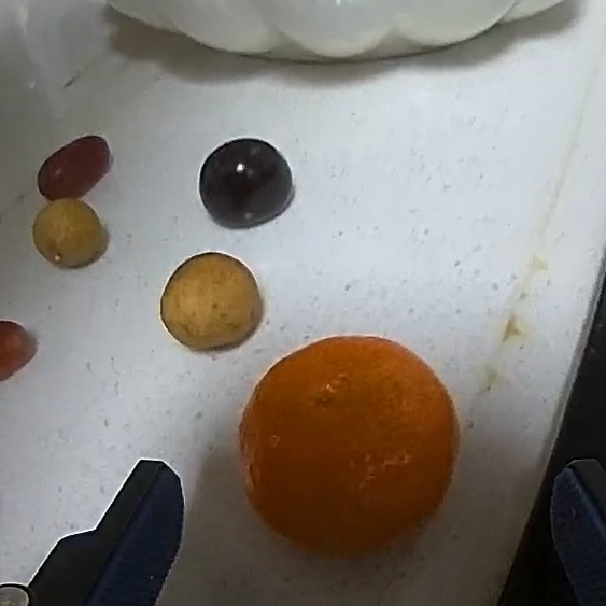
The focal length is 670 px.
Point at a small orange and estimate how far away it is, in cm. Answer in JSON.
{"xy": [348, 434], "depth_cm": 11.8}
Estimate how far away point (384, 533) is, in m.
0.119
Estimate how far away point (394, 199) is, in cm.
21.3
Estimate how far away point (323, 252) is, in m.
0.199
